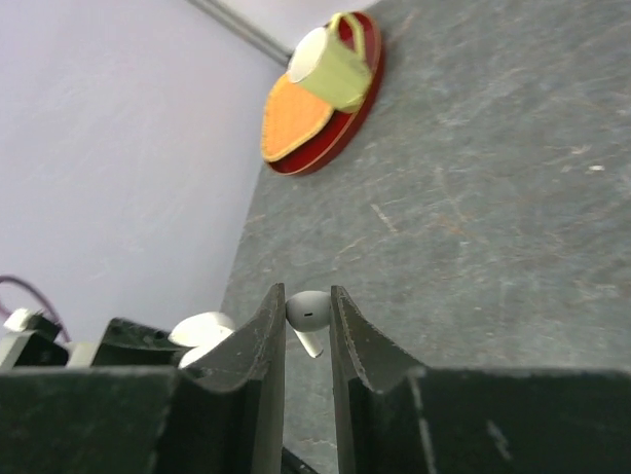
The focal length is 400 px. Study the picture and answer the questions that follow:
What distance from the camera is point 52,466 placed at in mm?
30

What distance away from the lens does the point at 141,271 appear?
2.478ft

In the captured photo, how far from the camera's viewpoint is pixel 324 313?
0.480 ft

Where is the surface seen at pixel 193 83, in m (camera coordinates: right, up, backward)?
(-0.247, 0.311, -0.813)

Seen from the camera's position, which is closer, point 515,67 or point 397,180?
point 515,67

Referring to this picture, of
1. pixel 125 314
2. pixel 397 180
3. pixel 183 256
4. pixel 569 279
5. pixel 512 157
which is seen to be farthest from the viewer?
pixel 183 256

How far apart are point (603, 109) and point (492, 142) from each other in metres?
0.099

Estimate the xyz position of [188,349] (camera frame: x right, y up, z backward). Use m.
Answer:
(-0.089, -0.079, -0.282)

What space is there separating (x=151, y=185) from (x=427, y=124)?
52.6 centimetres

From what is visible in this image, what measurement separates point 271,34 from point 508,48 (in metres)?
0.594

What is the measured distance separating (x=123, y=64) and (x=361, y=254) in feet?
1.882

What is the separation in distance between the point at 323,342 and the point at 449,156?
27.5cm

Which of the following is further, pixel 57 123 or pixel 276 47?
pixel 276 47

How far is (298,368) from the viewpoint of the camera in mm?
545

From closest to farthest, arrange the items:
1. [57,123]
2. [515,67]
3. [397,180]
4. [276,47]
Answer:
[515,67] → [397,180] → [57,123] → [276,47]

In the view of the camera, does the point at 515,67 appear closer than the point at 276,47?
Yes

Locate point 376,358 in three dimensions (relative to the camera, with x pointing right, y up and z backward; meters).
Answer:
(0.013, -0.025, -0.082)

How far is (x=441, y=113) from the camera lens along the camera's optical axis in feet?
1.602

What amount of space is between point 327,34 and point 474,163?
26.2cm

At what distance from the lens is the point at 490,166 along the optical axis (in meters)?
0.413

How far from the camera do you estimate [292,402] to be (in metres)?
0.533

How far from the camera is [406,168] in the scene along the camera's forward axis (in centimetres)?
50.4

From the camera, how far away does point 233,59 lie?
865 mm
